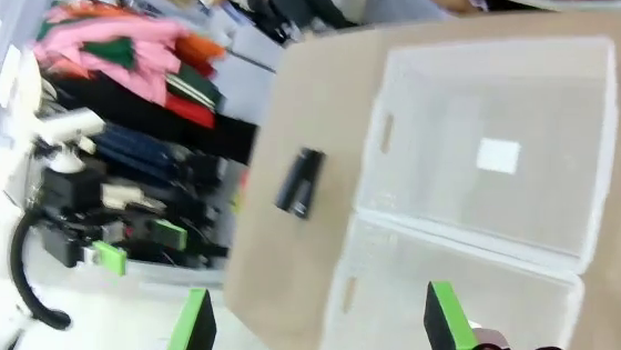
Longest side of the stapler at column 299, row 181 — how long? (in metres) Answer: 0.111 metres or so.
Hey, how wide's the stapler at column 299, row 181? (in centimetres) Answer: Around 5.3 centimetres across.
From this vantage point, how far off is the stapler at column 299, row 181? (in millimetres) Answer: Approximately 667 millimetres.
